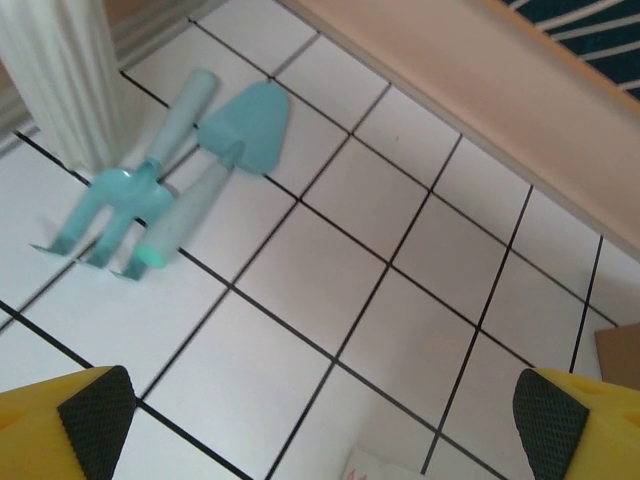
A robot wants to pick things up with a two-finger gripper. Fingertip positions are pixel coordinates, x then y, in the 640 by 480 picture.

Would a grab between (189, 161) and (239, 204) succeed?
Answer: Yes

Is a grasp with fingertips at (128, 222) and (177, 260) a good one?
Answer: No

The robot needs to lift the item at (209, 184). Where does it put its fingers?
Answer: [[201, 160], [238, 189]]

